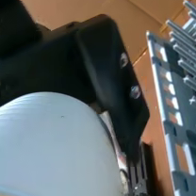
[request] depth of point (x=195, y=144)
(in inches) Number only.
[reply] 17.5
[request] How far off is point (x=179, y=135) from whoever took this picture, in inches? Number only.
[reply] 17.3
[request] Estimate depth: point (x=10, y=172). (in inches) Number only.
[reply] 2.7
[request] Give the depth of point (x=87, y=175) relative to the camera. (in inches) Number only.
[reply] 3.2
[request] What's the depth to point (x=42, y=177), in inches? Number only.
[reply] 2.7
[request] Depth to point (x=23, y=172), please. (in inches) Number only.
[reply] 2.7
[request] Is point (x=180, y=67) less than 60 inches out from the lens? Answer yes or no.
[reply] yes
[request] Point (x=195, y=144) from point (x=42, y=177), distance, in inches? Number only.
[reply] 16.2
